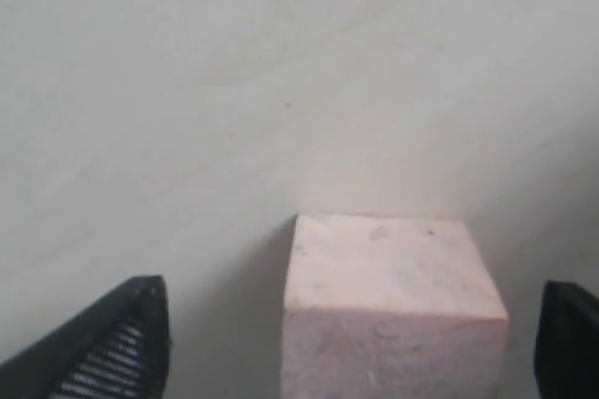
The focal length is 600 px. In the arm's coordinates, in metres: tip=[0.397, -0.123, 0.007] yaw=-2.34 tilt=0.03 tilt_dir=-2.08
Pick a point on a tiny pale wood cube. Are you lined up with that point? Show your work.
Tiny pale wood cube: pixel (387, 339)
Going straight down, the gripper lands at: (362, 324)
Offset right in the image ≈ 0.003 m
Offset up in the image ≈ 0.010 m (measured in the arm's xy plane; from this camera angle, the point appears below the landing spot)
Image right, in the arm's axes = (cos(yaw), sin(yaw)) = (cos(-2.34), sin(-2.34)) = (-0.696, -0.718)
Image up, in the arm's axes = (-sin(yaw), cos(yaw)) = (0.718, -0.696)
Move = offset right * image right + offset up * image up = 0.003 * (-0.696, -0.718) + 0.010 * (0.718, -0.696) = (0.005, -0.009) m
Goal = tip + move = (0.397, -0.123) + (0.005, -0.009) = (0.402, -0.132) m
Distance to move = sqrt(0.005^2 + (-0.009)^2) = 0.010 m
Lined up (within 0.02 m)? 0.010 < 0.02, so yes
